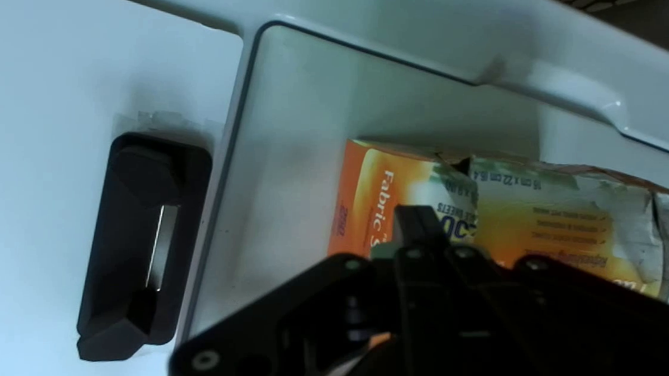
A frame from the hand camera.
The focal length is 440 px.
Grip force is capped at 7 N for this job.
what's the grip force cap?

7 N

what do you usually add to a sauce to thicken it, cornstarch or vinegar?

Cornstarch

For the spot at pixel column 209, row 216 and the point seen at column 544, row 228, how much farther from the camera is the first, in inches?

3.2

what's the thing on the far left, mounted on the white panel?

It's a black handle-like fitting with a shiny strip in the middle.

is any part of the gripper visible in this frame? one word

Yes

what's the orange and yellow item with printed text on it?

It's cardboard packaging with the word Fabric printed on it.

